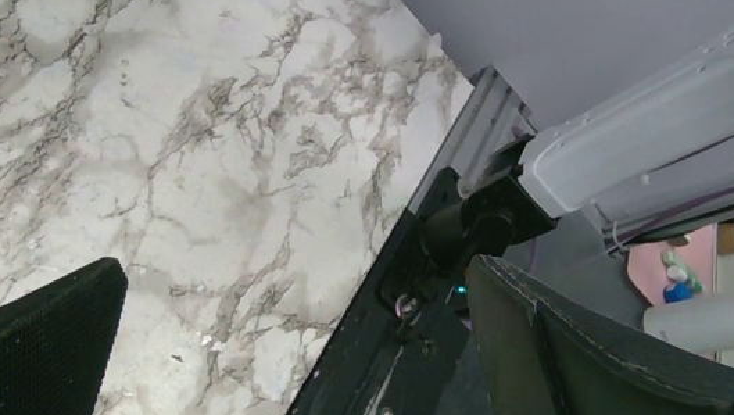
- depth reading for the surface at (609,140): 453 mm
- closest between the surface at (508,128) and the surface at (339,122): The surface at (339,122)
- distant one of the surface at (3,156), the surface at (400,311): The surface at (400,311)
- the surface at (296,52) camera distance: 592 mm
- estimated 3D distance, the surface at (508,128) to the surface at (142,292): 541 mm
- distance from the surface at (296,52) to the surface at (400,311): 271 mm
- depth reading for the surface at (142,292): 410 mm
